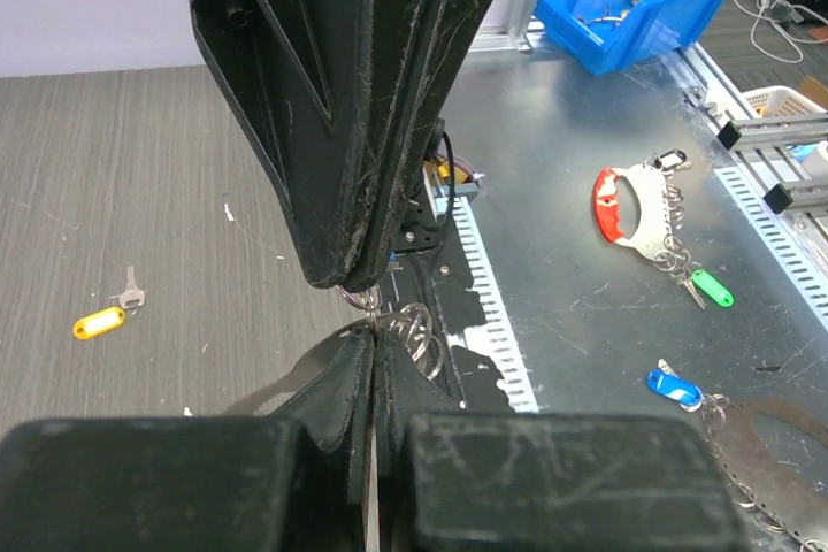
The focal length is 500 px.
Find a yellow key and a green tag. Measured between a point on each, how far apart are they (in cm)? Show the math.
Yellow key: at (105, 321), depth ~ 48.8 cm
Green tag: at (704, 281), depth ~ 54.0 cm
Offset in the image plane ~ 62.8 cm
Depth offset = 54.0 - 48.8 = 5.2 cm
Total distance = sqrt(offset in the image plane**2 + depth offset**2) = sqrt(62.8**2 + 5.2**2) = 63.0 cm
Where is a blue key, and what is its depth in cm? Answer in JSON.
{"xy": [673, 388], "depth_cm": 47.2}
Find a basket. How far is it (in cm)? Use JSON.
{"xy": [775, 100], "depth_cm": 145.4}
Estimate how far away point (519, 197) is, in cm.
60.1
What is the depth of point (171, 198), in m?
0.581
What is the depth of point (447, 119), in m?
0.672
